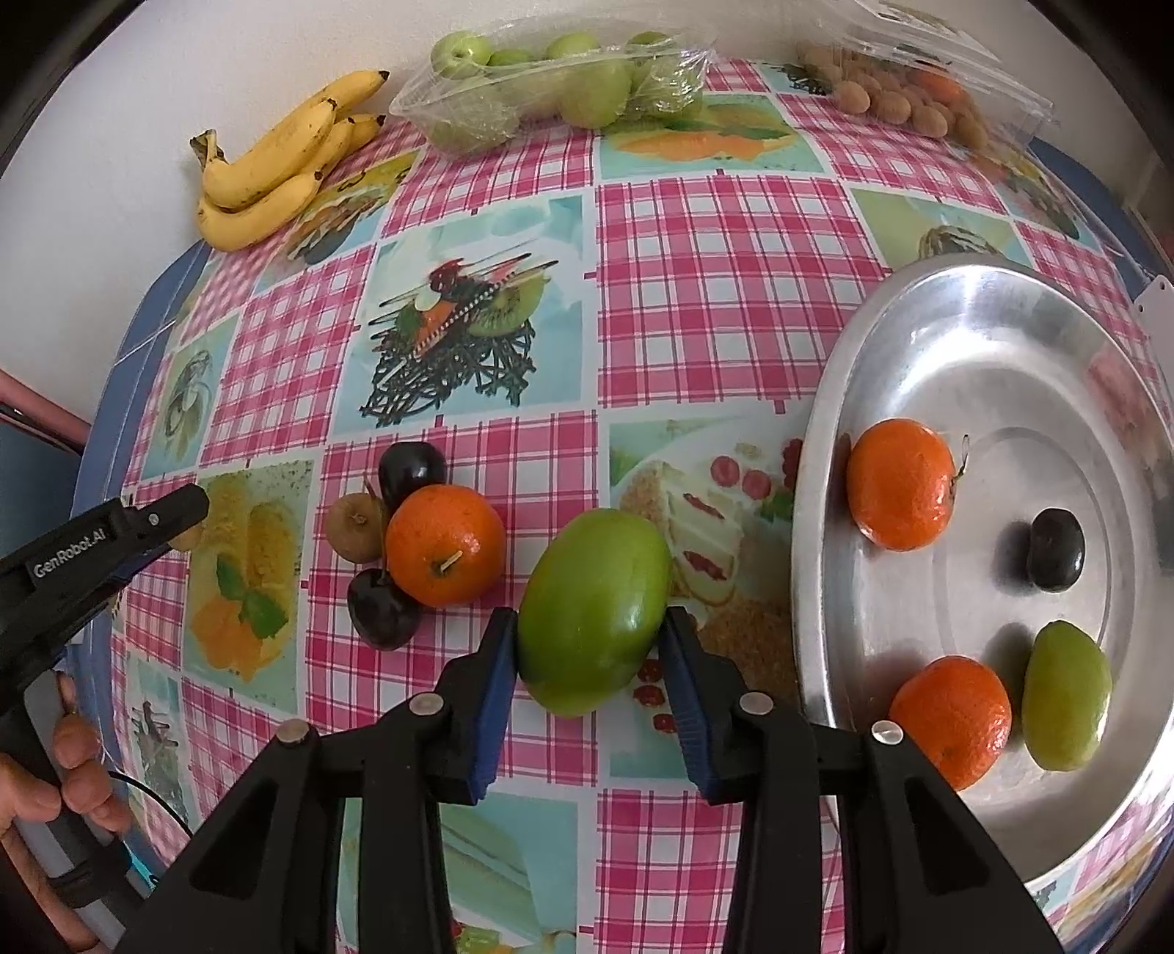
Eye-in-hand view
Question: Does a 20 mm opening suffice to grasp the green oval fruit at column 596, row 591 across its width? Return a boolean.
Answer: False

Question: I want the one farther from the camera, the brown fruit at column 356, row 514 or the green oval fruit at column 596, row 591.
Answer: The brown fruit.

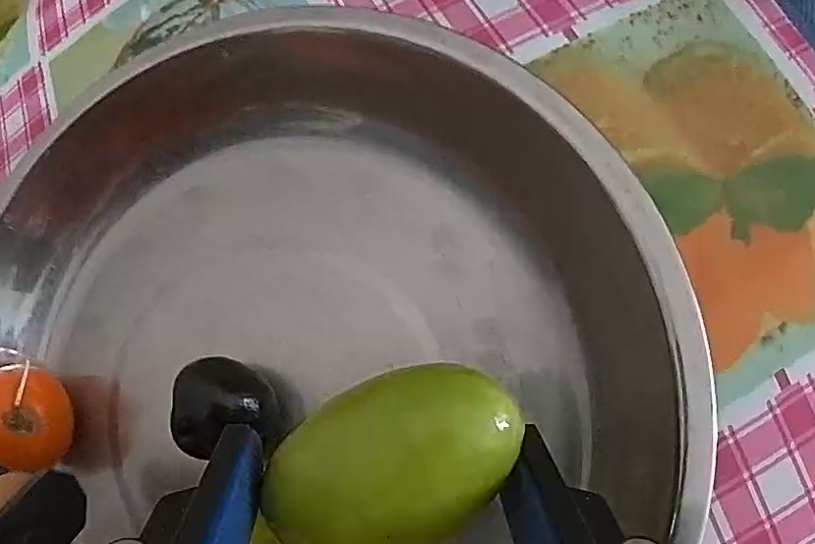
Question: I want the one farther from the camera, the green oval fruit at column 390, row 468 or the round steel dish.
Answer: The round steel dish.

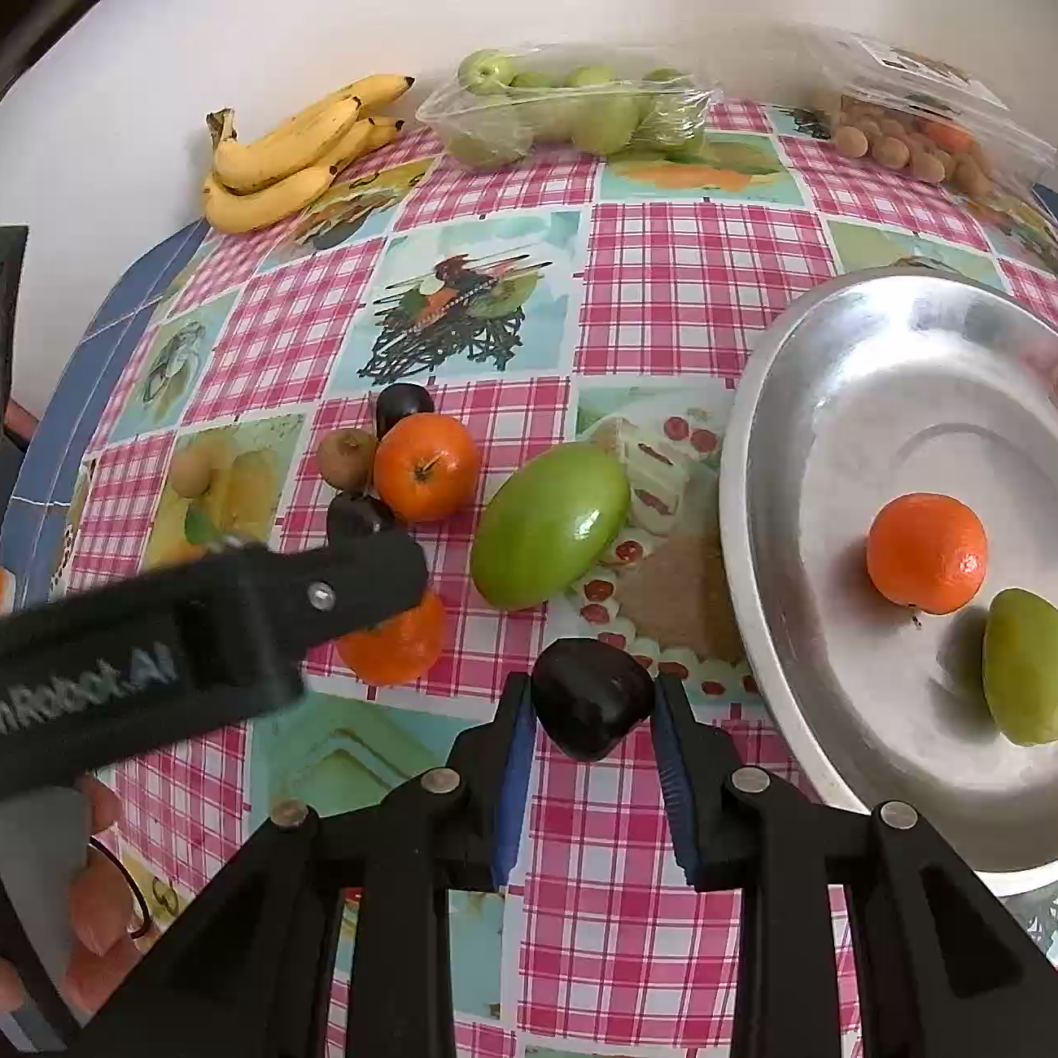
Question: I want the one farther from the camera, the big green fruit at column 551, row 519 or the silver tray.
Answer: The silver tray.

